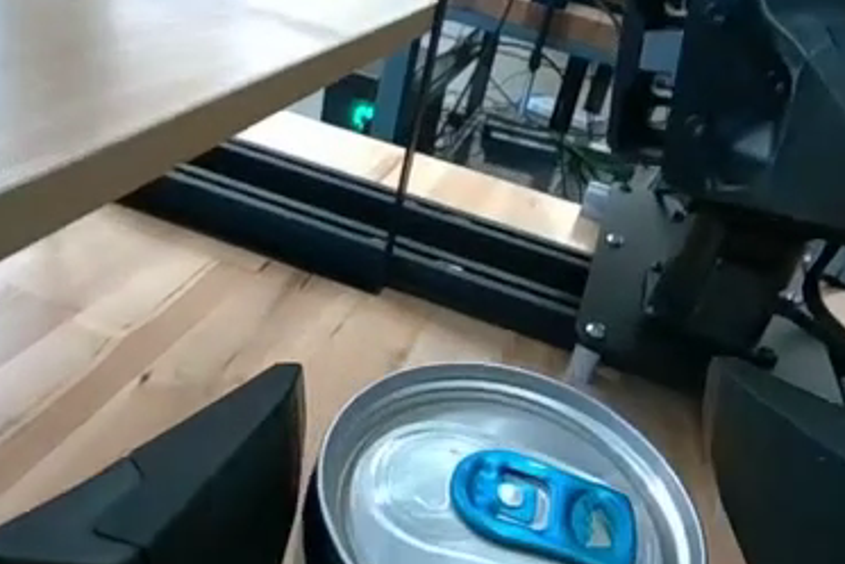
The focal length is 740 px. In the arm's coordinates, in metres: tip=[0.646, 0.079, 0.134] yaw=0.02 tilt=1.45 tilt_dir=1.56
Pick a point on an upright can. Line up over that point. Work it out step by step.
Upright can: at (512, 517)
Going straight down, the gripper lands at: (502, 399)
Gap right in the picture ≈ 0.000 m
Gap up in the picture ≈ -0.022 m
Picture right, in the arm's axes = (cos(yaw), sin(yaw)) = (cos(0.02), sin(0.02)) = (1.000, 0.020)
Picture up, in the arm's axes = (-sin(yaw), cos(yaw)) = (-0.020, 1.000)
Move = gap right × picture right + gap up × picture up = 0.000 × (1.000, 0.020) + (-0.022) × (-0.020, 1.000) = (0.000, -0.022) m
Goal = tip + move = (0.646, 0.079) + (0.000, -0.022) = (0.646, 0.057) m
Length of the move = √(0.000² + (-0.022)²) = 0.022 m
Lined up before moving (within 0.02 m)? 0.022 ≥ 0.02, so no
